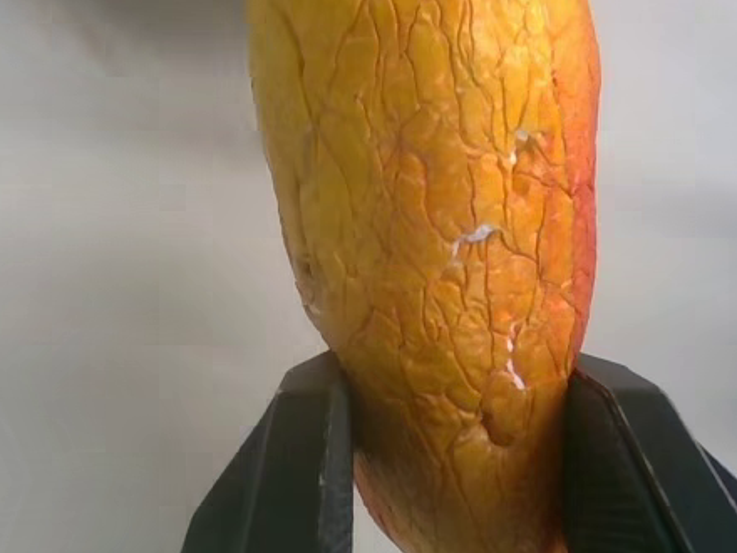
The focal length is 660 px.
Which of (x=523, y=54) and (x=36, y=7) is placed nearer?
(x=523, y=54)

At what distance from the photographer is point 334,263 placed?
0.076 meters

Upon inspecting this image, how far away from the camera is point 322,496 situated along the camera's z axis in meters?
0.062

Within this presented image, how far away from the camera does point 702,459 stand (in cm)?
6.5

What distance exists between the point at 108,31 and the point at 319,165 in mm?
131

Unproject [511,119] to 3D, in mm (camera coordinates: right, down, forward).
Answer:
(15, -16, 70)

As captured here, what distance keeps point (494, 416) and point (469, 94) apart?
0.115 ft

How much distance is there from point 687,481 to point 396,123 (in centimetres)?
4.6

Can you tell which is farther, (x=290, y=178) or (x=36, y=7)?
(x=36, y=7)

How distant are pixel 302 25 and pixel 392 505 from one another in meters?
0.059

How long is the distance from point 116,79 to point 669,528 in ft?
0.538

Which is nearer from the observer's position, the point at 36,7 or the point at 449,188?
the point at 449,188

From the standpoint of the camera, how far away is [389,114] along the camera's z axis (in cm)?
6.9

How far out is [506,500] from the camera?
3.08 inches

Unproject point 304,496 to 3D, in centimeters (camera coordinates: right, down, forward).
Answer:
(-0.6, 2.1, 6.2)

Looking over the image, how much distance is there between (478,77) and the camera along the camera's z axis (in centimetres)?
6.9

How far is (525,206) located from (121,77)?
137mm

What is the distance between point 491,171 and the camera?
7.0cm

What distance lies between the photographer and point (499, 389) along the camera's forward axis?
0.074 meters

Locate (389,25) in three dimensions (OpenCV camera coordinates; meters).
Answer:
(0.002, -0.025, 0.068)

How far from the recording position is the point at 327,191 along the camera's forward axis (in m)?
0.074
